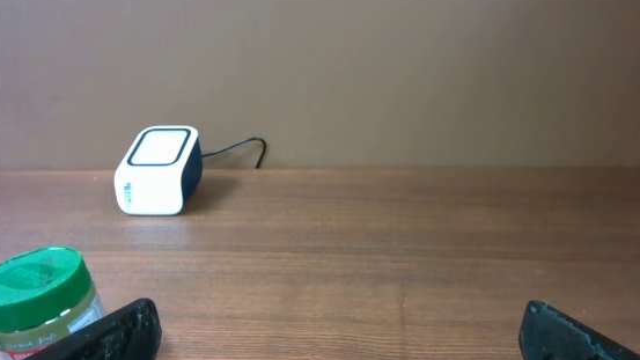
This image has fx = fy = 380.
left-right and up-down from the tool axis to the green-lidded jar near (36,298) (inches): left 8.1; down 4.1
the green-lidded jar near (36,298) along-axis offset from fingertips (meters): 0.121
